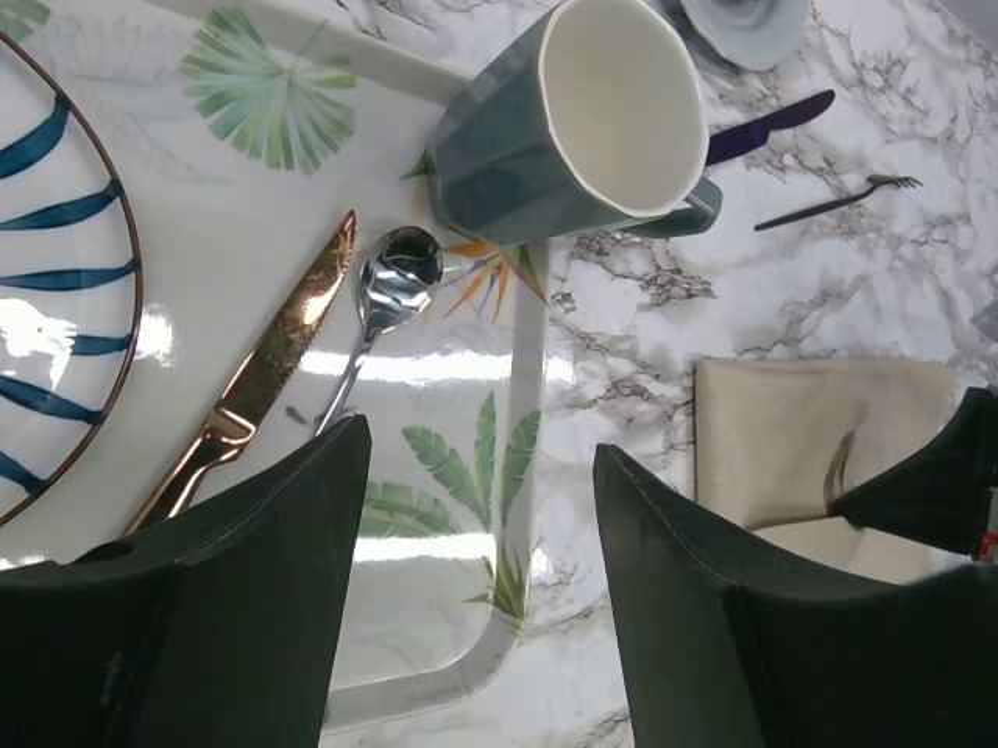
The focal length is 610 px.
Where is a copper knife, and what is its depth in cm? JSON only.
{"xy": [265, 366], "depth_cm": 25.6}
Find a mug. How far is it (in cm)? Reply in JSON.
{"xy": [601, 117], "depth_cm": 24.3}
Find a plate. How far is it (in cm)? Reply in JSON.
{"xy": [47, 281], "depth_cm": 21.1}
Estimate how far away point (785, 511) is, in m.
0.449
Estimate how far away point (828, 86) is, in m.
0.488
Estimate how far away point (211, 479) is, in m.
0.248
